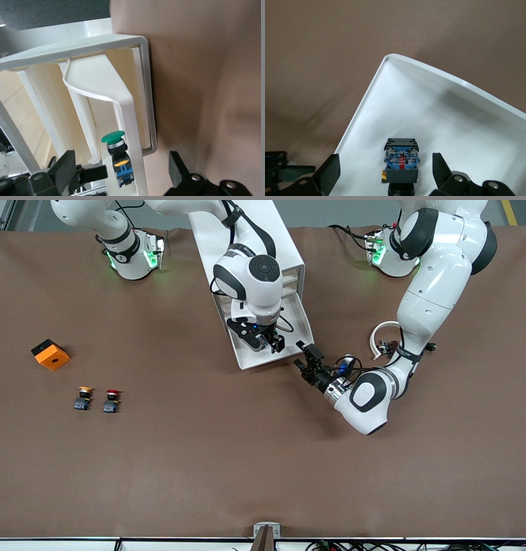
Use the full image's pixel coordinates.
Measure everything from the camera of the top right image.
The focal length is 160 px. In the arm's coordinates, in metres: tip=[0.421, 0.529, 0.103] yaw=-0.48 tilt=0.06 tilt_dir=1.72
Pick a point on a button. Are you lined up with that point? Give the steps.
Button: pixel (384, 177)
Spot straight below the gripper: (386, 156)
Error right in the picture ≈ -0.002 m
Error up in the picture ≈ -0.024 m
Picture right, in the arm's axes = (cos(yaw), sin(yaw)) = (cos(-0.48), sin(-0.48)) = (0.887, -0.462)
Picture up, in the arm's axes = (-sin(yaw), cos(yaw)) = (0.462, 0.887)
Move = error right × picture right + error up × picture up = -0.002 × (0.887, -0.462) + (-0.024) × (0.462, 0.887) = (-0.013, -0.020) m
Goal = tip + move = (0.421, 0.529) + (-0.013, -0.020) = (0.408, 0.509) m
Distance to move = √((-0.013)² + (-0.020)²) = 0.024 m
Lined up (within 0.02 m)? 0.024 ≥ 0.02, so no
